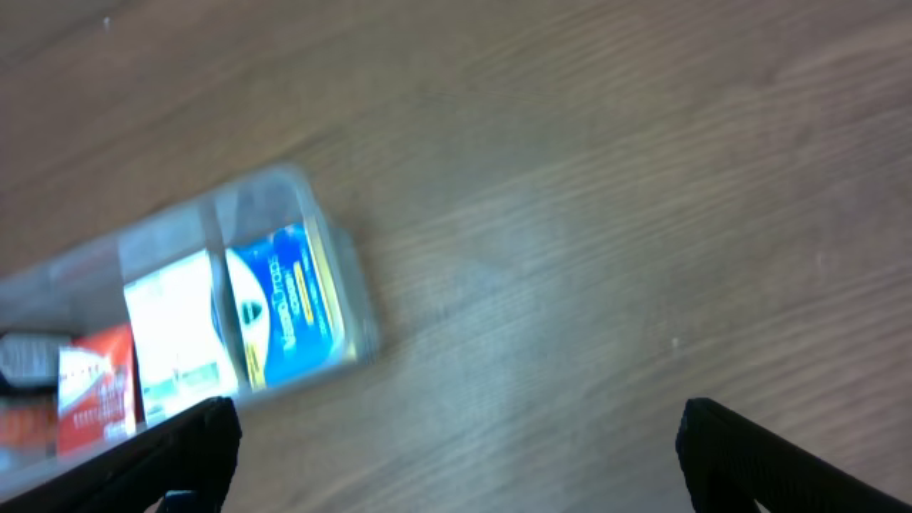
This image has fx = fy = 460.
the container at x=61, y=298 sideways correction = 30.5 centimetres to the left
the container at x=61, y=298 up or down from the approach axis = down
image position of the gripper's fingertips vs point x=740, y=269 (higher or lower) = lower
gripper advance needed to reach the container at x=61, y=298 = 23.5 centimetres
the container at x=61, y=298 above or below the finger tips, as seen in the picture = above
